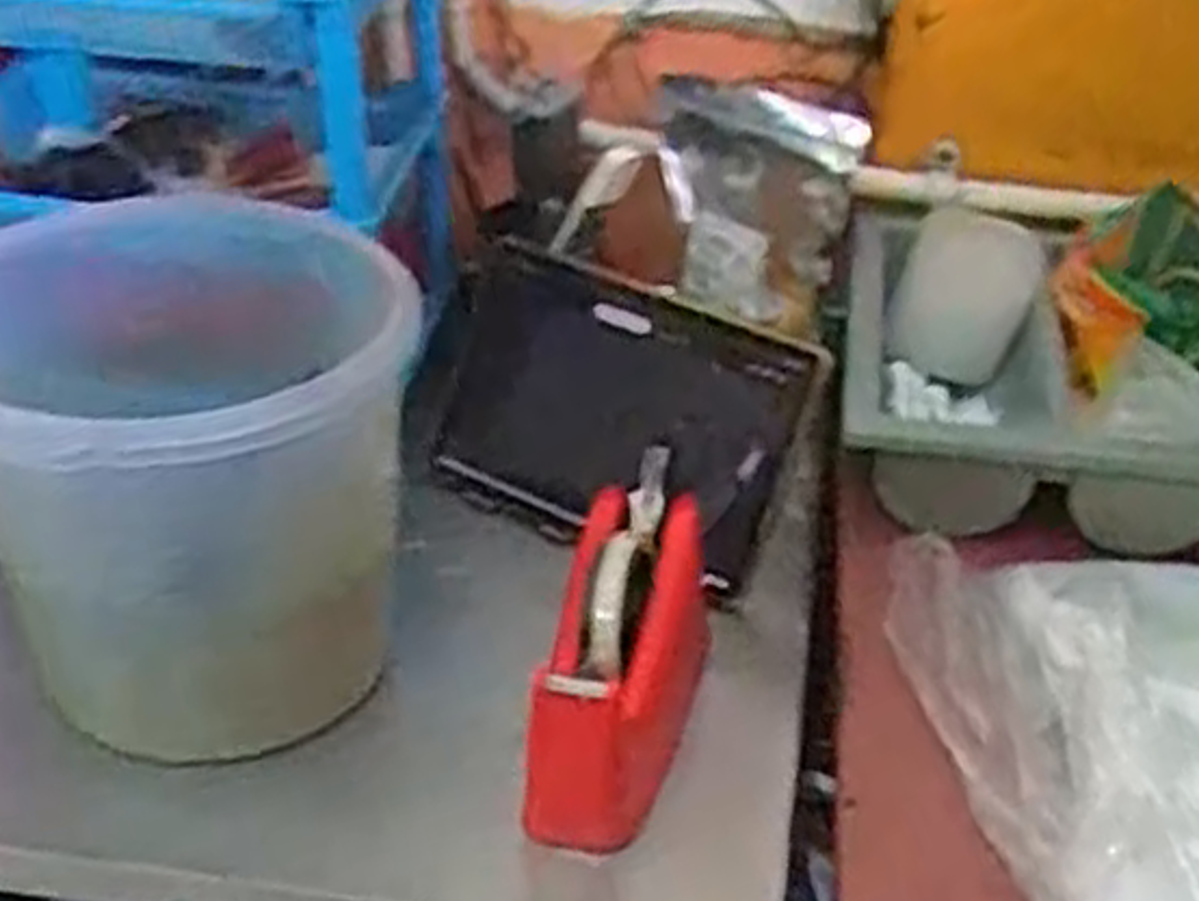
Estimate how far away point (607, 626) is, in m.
0.830
